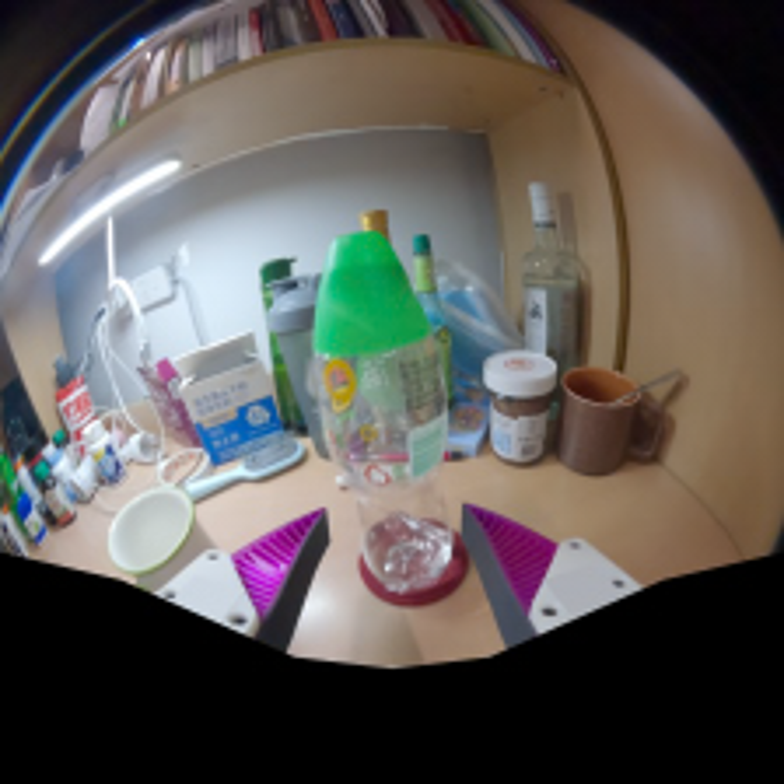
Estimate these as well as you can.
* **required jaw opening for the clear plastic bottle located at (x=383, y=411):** 5.5 cm
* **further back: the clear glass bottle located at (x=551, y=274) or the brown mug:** the clear glass bottle
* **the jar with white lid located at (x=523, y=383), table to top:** 10.5 cm
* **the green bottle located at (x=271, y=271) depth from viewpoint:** 35.4 cm
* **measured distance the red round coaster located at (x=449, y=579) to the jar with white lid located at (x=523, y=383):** 18.5 cm
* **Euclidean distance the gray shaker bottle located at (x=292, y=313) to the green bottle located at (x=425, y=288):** 16.2 cm
